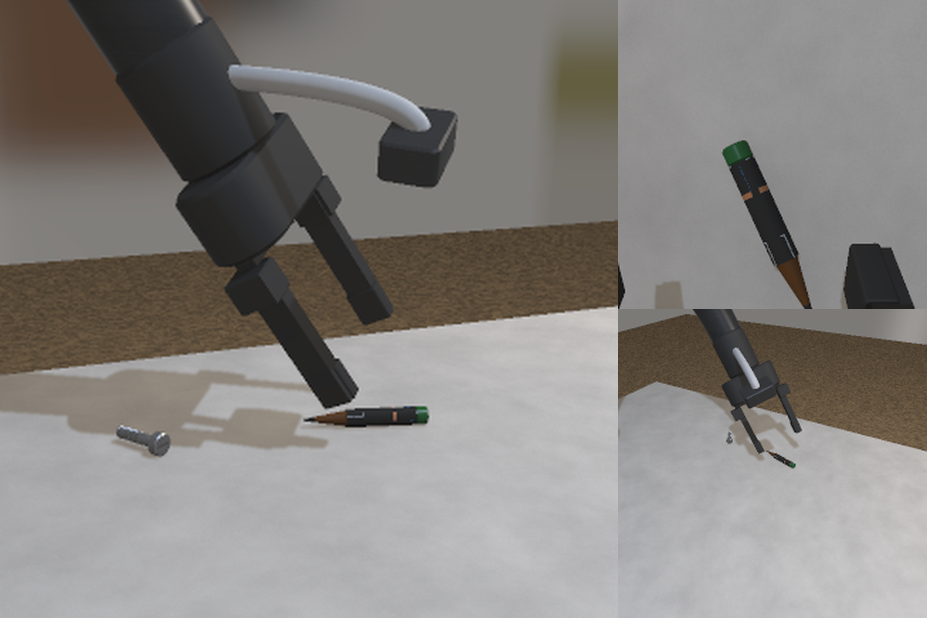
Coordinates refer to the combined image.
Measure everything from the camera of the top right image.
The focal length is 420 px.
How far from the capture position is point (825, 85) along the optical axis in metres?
0.186

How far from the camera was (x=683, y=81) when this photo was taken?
207mm

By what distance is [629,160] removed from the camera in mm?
219

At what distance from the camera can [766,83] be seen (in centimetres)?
19.4

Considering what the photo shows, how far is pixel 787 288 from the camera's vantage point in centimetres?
19.5

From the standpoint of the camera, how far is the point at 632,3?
0.214m

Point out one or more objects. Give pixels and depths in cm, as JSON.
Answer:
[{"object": "marker", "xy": [767, 219], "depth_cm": 18.3}]

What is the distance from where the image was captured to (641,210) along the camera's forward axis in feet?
0.715
